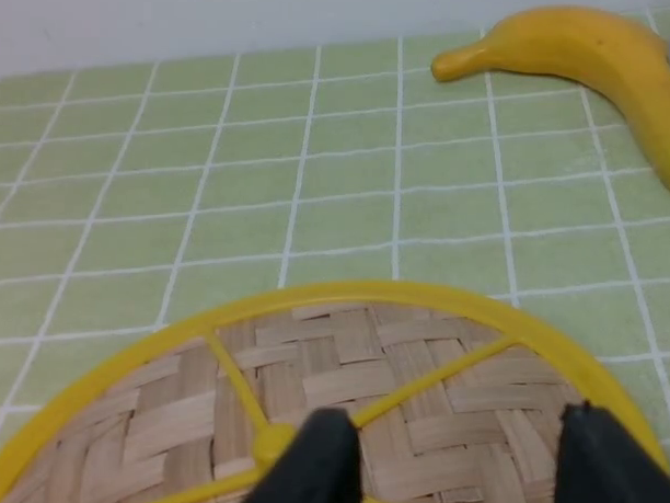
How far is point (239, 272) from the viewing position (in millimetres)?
405

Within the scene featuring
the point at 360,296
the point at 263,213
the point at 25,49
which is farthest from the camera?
the point at 25,49

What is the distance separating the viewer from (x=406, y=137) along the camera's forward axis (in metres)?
0.468

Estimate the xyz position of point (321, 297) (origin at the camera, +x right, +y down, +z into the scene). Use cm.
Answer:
(-0.5, 1.7, 36.6)

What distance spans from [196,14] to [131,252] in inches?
7.09

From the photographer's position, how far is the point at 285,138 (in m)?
0.484

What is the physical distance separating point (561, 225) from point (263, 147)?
0.158 meters

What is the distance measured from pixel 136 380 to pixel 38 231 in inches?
5.14

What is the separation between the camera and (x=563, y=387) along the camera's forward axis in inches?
11.98

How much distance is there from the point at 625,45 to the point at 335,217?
0.503 ft

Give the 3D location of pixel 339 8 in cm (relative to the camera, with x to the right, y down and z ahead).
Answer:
(0.3, -13.5, 55.0)

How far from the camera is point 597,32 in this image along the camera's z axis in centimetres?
45.2

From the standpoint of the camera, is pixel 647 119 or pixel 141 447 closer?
pixel 141 447

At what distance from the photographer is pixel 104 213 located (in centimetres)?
45.7

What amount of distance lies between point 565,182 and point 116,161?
217 mm

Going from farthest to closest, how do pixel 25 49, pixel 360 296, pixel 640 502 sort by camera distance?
pixel 25 49 > pixel 360 296 > pixel 640 502

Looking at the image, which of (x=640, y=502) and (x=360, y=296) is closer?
(x=640, y=502)

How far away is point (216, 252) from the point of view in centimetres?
41.9

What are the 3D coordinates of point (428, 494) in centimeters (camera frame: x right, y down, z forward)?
(2.6, 6.8, 27.4)

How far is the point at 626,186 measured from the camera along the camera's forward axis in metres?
0.407

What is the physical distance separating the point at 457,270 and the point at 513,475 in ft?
0.399

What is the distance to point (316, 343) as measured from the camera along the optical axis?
34.3 centimetres

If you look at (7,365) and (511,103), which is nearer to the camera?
(7,365)
